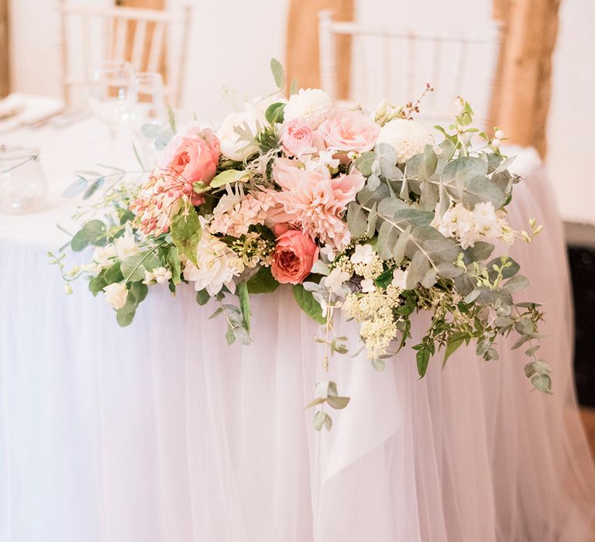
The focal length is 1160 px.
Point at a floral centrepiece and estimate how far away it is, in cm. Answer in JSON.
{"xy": [325, 227], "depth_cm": 136.2}
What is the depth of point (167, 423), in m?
1.56
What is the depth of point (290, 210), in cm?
137.1
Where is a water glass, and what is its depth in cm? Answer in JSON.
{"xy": [110, 93], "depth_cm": 185.7}
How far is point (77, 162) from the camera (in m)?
1.87
